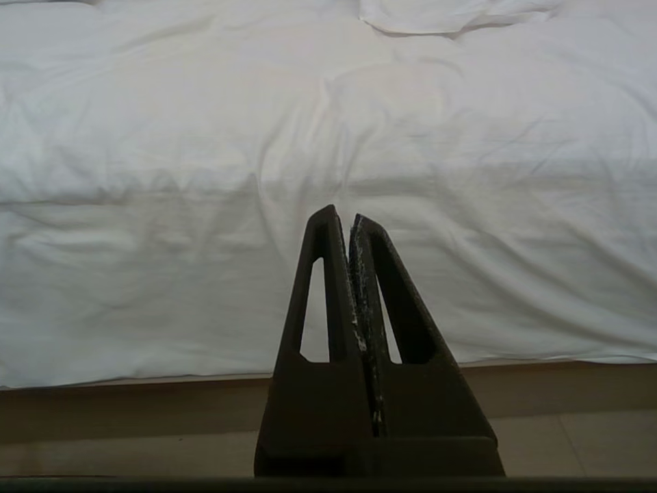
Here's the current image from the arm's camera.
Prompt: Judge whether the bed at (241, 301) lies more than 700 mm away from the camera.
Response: No.

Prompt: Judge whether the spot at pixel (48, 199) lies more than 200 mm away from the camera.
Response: Yes.

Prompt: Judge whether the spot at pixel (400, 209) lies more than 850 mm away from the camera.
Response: No.

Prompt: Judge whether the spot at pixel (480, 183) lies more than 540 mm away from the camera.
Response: No.

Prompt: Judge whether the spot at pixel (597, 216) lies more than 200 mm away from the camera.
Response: Yes.

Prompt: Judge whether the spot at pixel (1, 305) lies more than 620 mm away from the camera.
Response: No.

